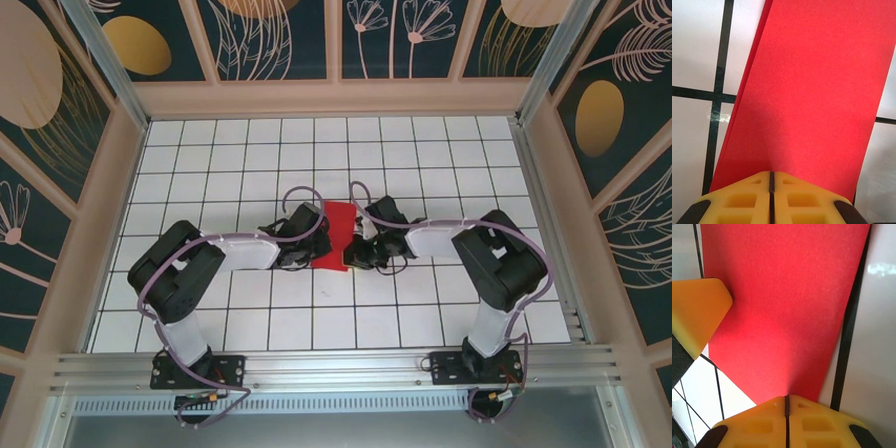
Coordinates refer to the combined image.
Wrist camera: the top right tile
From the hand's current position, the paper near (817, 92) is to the right.
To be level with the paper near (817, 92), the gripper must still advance 2.9 cm.
